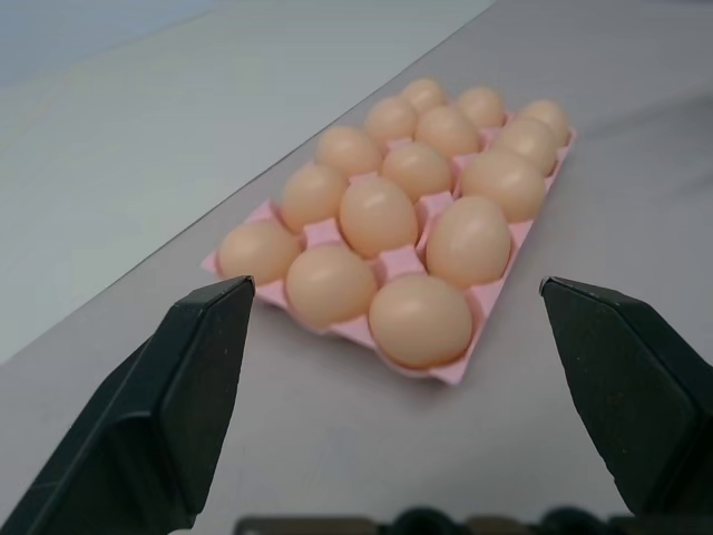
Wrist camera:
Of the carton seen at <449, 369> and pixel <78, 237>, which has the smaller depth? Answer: The carton seen at <449, 369>
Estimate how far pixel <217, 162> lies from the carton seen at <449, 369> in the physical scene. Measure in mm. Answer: 253 millimetres
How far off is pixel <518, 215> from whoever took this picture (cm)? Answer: 21.5 centimetres
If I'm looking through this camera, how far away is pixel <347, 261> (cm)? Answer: 19.1 centimetres
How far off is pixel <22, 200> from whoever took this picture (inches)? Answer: 12.5 inches
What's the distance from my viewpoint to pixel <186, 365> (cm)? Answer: 6.6 centimetres
